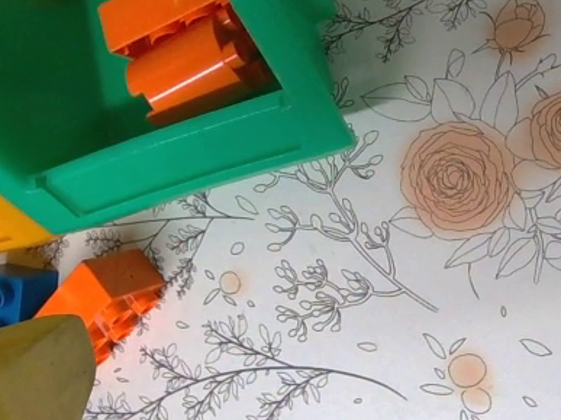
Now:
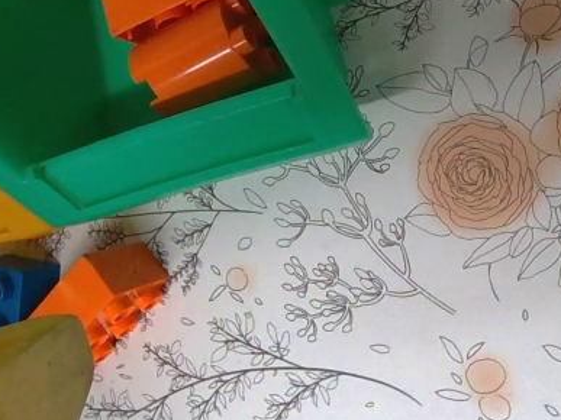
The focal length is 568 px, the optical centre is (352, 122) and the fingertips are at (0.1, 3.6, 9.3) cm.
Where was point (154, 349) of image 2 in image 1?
[150, 352]
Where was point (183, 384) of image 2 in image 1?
[179, 386]
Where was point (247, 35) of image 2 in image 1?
[238, 50]
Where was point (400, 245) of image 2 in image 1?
[385, 247]
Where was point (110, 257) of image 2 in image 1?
[108, 263]
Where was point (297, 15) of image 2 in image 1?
[284, 31]
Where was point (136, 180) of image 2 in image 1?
[133, 188]
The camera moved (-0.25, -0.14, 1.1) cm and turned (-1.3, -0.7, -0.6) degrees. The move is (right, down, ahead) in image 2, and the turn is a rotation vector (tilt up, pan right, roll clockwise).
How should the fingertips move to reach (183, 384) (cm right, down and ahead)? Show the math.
In image 1: (179, 386)
Lens distortion: small
Without the rotation = (179, 386) rotated by (1.3, 0.7, 0.6) degrees = (186, 368)
Shift in y = 368 - 384 = -16 px
Pixels from centre = 368 - 122 = 246 px
Depth = (focal length · move down - pixels from centre · move ahead) / shift = (568 · (-0.14) - 246 · 1.1) / (-16) = (-79.52 - 270.6) / (-16) = -350.12 / (-16) = 21.9 cm
Right of the camera = (x - centre x) · depth / focal length = (183 - 352) · 21.9 / 568 = -6.5 cm
Down from the camera = (y - centre y) · depth / focal length = (384 - 122) · 21.9 / 568 = 10.1 cm
Offset = (right, down, depth) - fingertips = (-6.5, 10.1, 21.9) - (0.1, 3.6, 9.3) = (-6.6, 6.5, 12.6) cm
Between the fingers? no
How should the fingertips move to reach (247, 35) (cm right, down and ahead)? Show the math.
In image 1: (238, 50)
Lens distortion: small
Without the rotation = (238, 50) rotated by (1.3, 0.7, 0.6) degrees = (246, 36)
Shift in x = 246 - 247 = -1 px, too small to triangulate
Estimated depth ≈ 18.0 cm
Right of the camera = (x - centre x) · depth / focal length = (247 - 352) · 18.0 / 568 = -3.3 cm
Down from the camera = (y - centre y) · depth / focal length = (35 - 122) · 18.0 / 568 = -2.8 cm
Offset = (right, down, depth) - fingertips = (-3.3, -2.8, 18.0) - (0.1, 3.6, 9.3) = (-3.4, -6.4, 8.7) cm
Between the fingers? no
